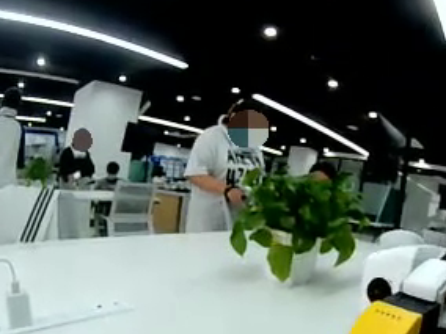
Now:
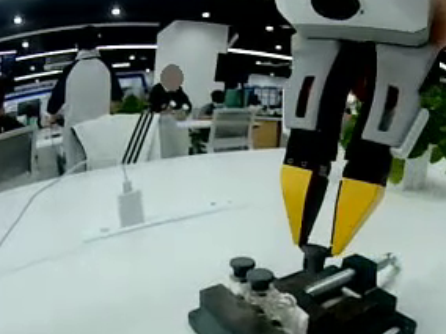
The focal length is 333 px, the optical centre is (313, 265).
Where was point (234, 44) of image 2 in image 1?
[145, 112]
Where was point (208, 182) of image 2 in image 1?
[99, 277]
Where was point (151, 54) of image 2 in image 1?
[67, 112]
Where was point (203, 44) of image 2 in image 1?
[115, 109]
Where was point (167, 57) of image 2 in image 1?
[80, 118]
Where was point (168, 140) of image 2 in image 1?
[67, 217]
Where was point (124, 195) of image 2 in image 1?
[13, 296]
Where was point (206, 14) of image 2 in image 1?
[123, 78]
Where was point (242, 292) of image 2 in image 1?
out of view
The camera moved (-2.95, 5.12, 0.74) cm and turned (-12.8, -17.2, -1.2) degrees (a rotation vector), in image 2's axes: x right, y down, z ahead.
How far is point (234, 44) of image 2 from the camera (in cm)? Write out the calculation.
Same point in image 1: (145, 112)
Lens distortion: too large to triangulate
Depth by eye ~ 480.0 cm
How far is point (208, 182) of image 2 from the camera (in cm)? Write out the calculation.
Same point in image 1: (99, 277)
Lens distortion: too large to triangulate
Depth by eye ~ 71.2 cm
